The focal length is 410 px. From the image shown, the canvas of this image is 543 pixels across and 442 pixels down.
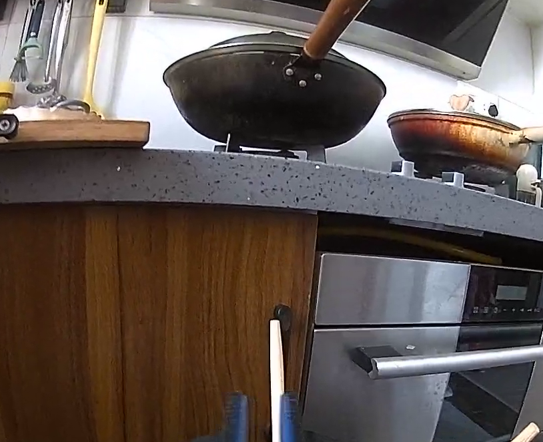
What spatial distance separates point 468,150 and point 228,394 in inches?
23.94

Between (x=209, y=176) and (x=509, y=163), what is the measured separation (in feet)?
2.13

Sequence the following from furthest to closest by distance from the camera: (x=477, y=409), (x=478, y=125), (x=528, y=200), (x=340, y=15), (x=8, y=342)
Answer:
(x=528, y=200) → (x=478, y=125) → (x=477, y=409) → (x=340, y=15) → (x=8, y=342)

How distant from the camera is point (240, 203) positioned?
0.34m

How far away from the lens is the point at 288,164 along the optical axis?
1.150 ft

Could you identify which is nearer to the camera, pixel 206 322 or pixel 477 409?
pixel 206 322

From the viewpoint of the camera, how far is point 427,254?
449mm

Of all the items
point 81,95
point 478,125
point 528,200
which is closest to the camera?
point 478,125

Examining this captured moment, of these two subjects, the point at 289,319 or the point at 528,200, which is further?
the point at 528,200

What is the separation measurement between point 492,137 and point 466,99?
166 millimetres

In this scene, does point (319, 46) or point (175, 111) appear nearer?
point (319, 46)

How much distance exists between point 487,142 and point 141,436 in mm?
728

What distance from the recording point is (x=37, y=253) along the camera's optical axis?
320 mm

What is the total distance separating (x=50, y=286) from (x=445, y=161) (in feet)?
2.32

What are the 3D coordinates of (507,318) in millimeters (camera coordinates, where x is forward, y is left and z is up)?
(483, -323, -117)

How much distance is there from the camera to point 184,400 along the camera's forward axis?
0.37m

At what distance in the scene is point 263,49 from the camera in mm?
513

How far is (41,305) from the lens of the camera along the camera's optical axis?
32.3 cm

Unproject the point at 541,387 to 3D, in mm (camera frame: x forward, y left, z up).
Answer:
(527, -449, -246)

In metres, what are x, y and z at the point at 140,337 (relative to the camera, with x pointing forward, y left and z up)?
(0.352, 0.121, -0.104)

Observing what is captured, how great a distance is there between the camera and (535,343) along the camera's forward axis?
1.670 ft

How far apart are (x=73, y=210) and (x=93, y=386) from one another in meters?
0.17

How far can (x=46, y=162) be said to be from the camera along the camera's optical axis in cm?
29.5
